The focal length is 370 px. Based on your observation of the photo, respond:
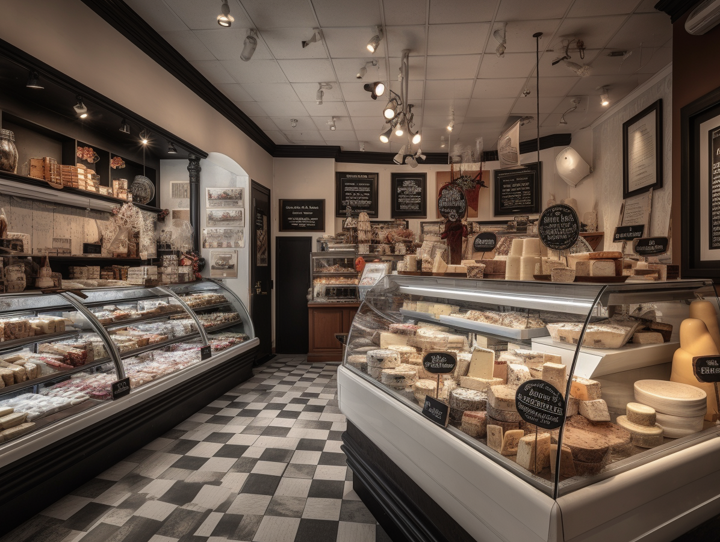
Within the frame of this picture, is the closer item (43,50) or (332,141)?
(43,50)

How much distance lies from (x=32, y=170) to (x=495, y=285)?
4002 millimetres

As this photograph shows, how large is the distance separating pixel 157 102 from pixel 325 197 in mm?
3583

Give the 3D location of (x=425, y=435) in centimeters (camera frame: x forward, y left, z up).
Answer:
(168, -30, -75)

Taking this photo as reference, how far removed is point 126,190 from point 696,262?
5618 mm

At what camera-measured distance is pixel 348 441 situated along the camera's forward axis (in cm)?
265

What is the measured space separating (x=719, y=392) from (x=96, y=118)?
511 centimetres

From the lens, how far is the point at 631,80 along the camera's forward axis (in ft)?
14.4

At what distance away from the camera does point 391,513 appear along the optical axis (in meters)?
2.04

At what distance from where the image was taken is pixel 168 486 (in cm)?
262

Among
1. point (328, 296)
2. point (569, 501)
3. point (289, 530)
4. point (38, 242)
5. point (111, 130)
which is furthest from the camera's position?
point (328, 296)

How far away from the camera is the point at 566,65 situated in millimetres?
3770

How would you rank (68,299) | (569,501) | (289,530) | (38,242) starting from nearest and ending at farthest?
1. (569,501)
2. (289,530)
3. (68,299)
4. (38,242)

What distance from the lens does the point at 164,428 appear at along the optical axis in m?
3.47

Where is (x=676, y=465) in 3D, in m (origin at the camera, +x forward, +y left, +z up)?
(1.31, -1.14, -0.70)

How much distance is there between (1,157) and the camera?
2821 millimetres

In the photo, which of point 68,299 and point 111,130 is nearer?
point 68,299

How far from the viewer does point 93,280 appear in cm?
339

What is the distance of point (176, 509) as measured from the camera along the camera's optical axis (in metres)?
2.38

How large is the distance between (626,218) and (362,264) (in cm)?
373

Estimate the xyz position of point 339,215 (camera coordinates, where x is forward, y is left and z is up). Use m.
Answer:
(7.25, 0.39, 1.09)

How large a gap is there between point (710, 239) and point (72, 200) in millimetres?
5592

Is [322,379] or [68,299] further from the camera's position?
[322,379]
